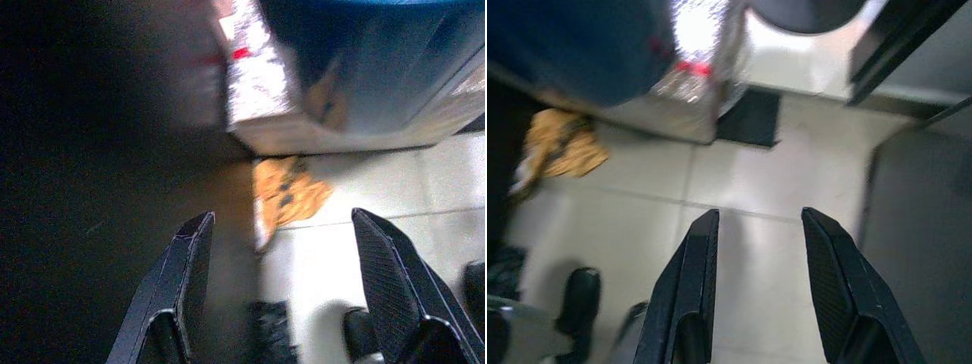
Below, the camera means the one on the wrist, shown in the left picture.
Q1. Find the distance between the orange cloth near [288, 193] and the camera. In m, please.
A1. Roughly 0.680 meters

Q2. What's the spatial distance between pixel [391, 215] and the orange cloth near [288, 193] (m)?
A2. Roughly 0.221 meters

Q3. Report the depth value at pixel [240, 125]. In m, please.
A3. Roughly 0.527 meters

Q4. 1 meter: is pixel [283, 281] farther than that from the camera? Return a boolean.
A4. False

